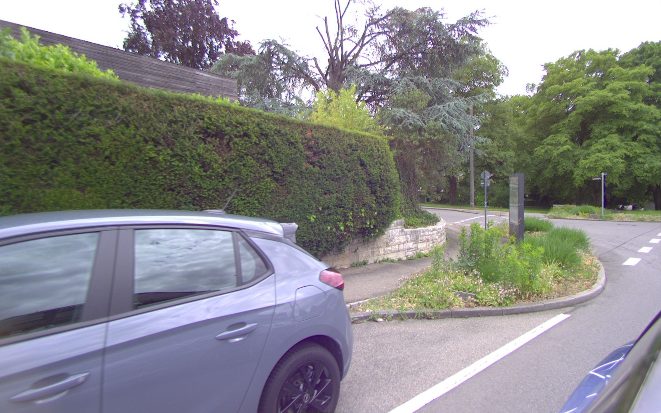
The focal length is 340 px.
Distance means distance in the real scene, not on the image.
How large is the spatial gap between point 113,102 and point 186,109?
89 centimetres

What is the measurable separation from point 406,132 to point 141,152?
751cm

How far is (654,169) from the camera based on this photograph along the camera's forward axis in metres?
29.0

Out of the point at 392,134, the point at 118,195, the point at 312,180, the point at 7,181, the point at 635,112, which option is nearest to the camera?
the point at 7,181

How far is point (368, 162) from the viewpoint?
7036 mm

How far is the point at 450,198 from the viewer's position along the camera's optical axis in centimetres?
4391

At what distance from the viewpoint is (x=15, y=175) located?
3.61 m

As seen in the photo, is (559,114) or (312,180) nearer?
(312,180)

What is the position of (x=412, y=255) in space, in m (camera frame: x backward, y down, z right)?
(-8.78, 1.31, 2.22)

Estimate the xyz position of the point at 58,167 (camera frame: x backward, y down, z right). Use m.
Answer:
(-3.82, -0.38, -2.99)

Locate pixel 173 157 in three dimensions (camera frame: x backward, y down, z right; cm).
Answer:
(-460, -58, -205)

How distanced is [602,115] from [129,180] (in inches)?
1531

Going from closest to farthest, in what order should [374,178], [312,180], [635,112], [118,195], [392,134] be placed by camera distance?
[118,195] → [312,180] → [374,178] → [392,134] → [635,112]

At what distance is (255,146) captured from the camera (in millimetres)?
5367

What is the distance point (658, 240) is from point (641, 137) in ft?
76.8

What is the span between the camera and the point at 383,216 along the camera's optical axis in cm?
763

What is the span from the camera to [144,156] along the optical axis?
4.33 meters

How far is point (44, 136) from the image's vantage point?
3729 millimetres

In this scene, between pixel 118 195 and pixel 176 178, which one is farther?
pixel 176 178

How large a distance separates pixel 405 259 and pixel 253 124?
5080mm

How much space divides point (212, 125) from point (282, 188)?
1.49 m

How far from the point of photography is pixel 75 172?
12.8 feet

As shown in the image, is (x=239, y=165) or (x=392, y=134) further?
(x=392, y=134)
